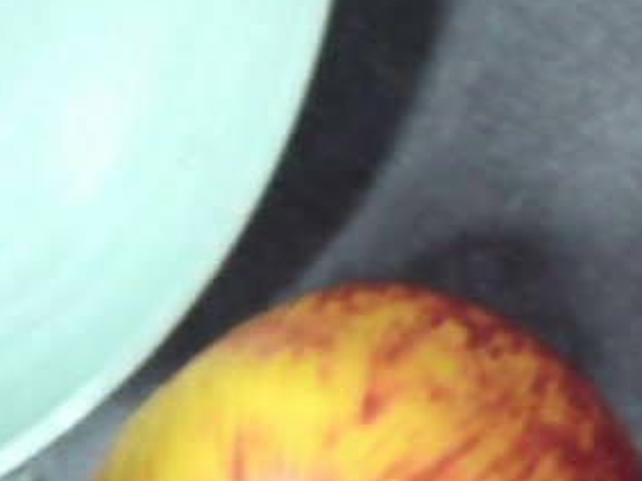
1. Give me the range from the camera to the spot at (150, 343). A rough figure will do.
142 millimeters
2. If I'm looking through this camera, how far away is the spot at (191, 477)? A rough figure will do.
98 millimeters
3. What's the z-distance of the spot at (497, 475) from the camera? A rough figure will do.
94 millimeters
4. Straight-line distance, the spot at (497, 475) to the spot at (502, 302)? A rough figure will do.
63 millimeters
